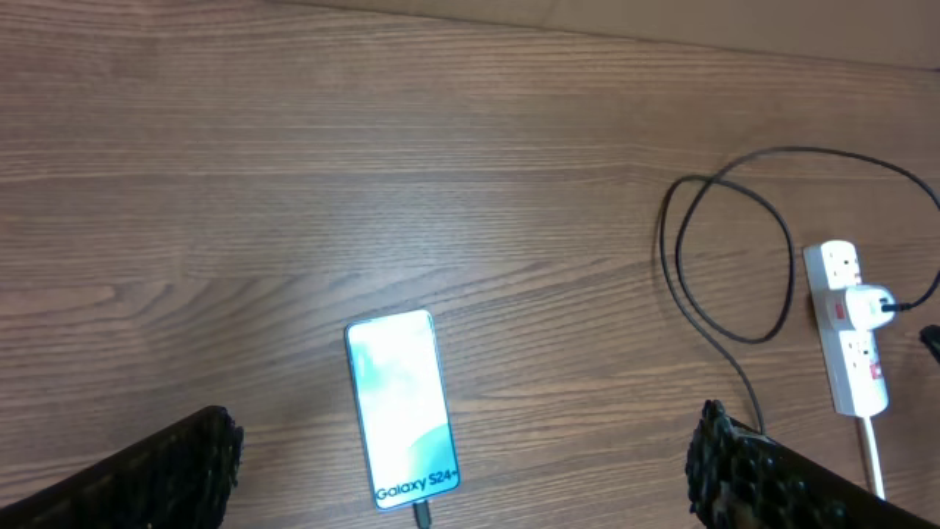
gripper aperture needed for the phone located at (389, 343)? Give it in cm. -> about 7.4 centimetres
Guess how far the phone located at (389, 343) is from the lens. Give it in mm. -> about 415 millimetres
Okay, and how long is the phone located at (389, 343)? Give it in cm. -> about 15.8 centimetres
